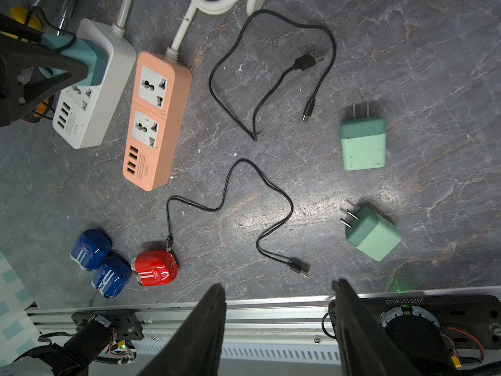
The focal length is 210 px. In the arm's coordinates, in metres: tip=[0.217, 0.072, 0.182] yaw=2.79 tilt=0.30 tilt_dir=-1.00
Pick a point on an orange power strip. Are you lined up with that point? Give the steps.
Orange power strip: pixel (162, 79)
Where the gripper would land: (313, 184)
Gap right in the image ≈ -0.170 m
Gap up in the image ≈ 0.111 m
Image right, in the arm's axes = (cos(yaw), sin(yaw)) = (cos(2.79), sin(2.79)) = (-0.939, 0.344)
Image up, in the arm's axes = (-sin(yaw), cos(yaw)) = (-0.344, -0.939)
Move = gap right * image right + gap up * image up = -0.170 * (-0.939, 0.344) + 0.111 * (-0.344, -0.939) = (0.121, -0.163) m
New position = tip + move = (0.217, 0.072) + (0.121, -0.163) = (0.338, -0.091) m
Length of the move = sqrt(0.121^2 + (-0.163)^2) = 0.203 m
Lined up (within 0.02 m)? 0.203 >= 0.02, so no
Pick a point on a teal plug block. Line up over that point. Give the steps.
Teal plug block: pixel (371, 232)
Where the gripper would land: (313, 184)
Gap right in the image ≈ 0.068 m
Gap up in the image ≈ -0.040 m
Image right, in the arm's axes = (cos(yaw), sin(yaw)) = (cos(2.79), sin(2.79)) = (-0.939, 0.344)
Image up, in the arm's axes = (-sin(yaw), cos(yaw)) = (-0.344, -0.939)
Move = gap right * image right + gap up * image up = 0.068 * (-0.939, 0.344) + (-0.040) * (-0.344, -0.939) = (-0.050, 0.061) m
New position = tip + move = (0.217, 0.072) + (-0.050, 0.061) = (0.167, 0.133) m
Length of the move = sqrt((-0.050)^2 + 0.061^2) = 0.079 m
Lined up already (within 0.02 m)? 0.079 >= 0.02, so no
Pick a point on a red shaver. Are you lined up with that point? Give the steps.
Red shaver: pixel (154, 267)
Where the gripper would land: (313, 184)
Gap right in the image ≈ -0.241 m
Gap up in the image ≈ -0.139 m
Image right, in the arm's axes = (cos(yaw), sin(yaw)) = (cos(2.79), sin(2.79)) = (-0.939, 0.344)
Image up, in the arm's axes = (-sin(yaw), cos(yaw)) = (-0.344, -0.939)
Move = gap right * image right + gap up * image up = -0.241 * (-0.939, 0.344) + (-0.139) * (-0.344, -0.939) = (0.274, 0.048) m
New position = tip + move = (0.217, 0.072) + (0.274, 0.048) = (0.491, 0.120) m
Length of the move = sqrt(0.274^2 + 0.048^2) = 0.278 m
Lined up (within 0.02 m)? 0.278 >= 0.02, so no
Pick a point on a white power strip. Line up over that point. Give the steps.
White power strip: pixel (85, 107)
Where the gripper would land: (313, 184)
Gap right in the image ≈ -0.298 m
Gap up in the image ≈ 0.084 m
Image right, in the arm's axes = (cos(yaw), sin(yaw)) = (cos(2.79), sin(2.79)) = (-0.939, 0.344)
Image up, in the arm's axes = (-sin(yaw), cos(yaw)) = (-0.344, -0.939)
Move = gap right * image right + gap up * image up = -0.298 * (-0.939, 0.344) + 0.084 * (-0.344, -0.939) = (0.251, -0.181) m
New position = tip + move = (0.217, 0.072) + (0.251, -0.181) = (0.468, -0.109) m
Length of the move = sqrt(0.251^2 + (-0.181)^2) = 0.309 m
Lined up already (within 0.02 m)? 0.309 >= 0.02, so no
